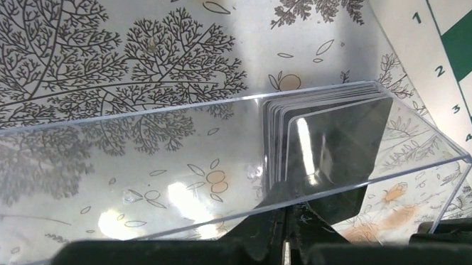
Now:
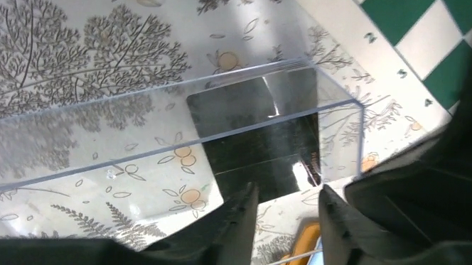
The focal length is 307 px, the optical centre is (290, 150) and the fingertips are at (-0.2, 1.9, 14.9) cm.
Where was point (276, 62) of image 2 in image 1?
[343, 85]
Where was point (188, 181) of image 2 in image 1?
[213, 209]
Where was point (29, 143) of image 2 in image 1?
[30, 167]
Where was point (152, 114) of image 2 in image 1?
[190, 138]
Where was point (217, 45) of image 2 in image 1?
[283, 66]
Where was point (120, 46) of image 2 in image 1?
[169, 57]
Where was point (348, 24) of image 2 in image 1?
[423, 55]
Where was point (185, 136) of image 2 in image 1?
[223, 164]
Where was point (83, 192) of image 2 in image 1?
[89, 220]
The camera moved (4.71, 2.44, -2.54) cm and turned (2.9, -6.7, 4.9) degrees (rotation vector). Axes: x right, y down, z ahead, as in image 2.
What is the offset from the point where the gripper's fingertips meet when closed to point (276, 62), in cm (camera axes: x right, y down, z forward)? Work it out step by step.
Same point in image 1: (343, 85)
Lens distortion: small
Without the rotation = (343, 85) rotated by (-2.9, 6.7, -4.9) degrees = (375, 94)
Parallax in x = 375 - 276 = 99 px
Pixels from centre = 375 - 290 = 85 px
Depth = (focal length · move right - pixels from centre · move ahead) / parallax = (307 · 4.71 - 85 · (-2.54)) / 99 = (1445.97 - (-215.9)) / 99 = 1661.87 / 99 = 16.8 cm
Right of the camera = (x - centre x) · depth / focal length = (276 - 290) · 16.8 / 307 = -0.8 cm
Down from the camera = (y - centre y) · depth / focal length = (62 - 150) · 16.8 / 307 = -4.8 cm
From the fingertips = (right, down, depth) - fingertips = (-0.8, -4.8, 16.8) - (-0.2, 1.9, 14.9) = (-0.6, -6.7, 1.9) cm
Between the fingers? no
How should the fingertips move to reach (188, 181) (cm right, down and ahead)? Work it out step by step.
Same point in image 1: (213, 209)
Lens distortion: small
Without the rotation = (213, 209) rotated by (-2.9, 6.7, -4.9) degrees = (255, 229)
Parallax in x = 255 - 188 = 67 px
Pixels from centre = 255 - 290 = -35 px
Depth = (focal length · move right - pixels from centre · move ahead) / parallax = (307 · 4.71 - (-35) · (-2.54)) / 67 = (1445.97 - 88.9) / 67 = 1357.07 / 67 = 20.3 cm
Right of the camera = (x - centre x) · depth / focal length = (188 - 290) · 20.3 / 307 = -6.7 cm
Down from the camera = (y - centre y) · depth / focal length = (181 - 150) · 20.3 / 307 = 2.0 cm
From the fingertips = (right, down, depth) - fingertips = (-6.7, 2.0, 20.3) - (-0.2, 1.9, 14.9) = (-6.5, 0.1, 5.4) cm
Between the fingers? no
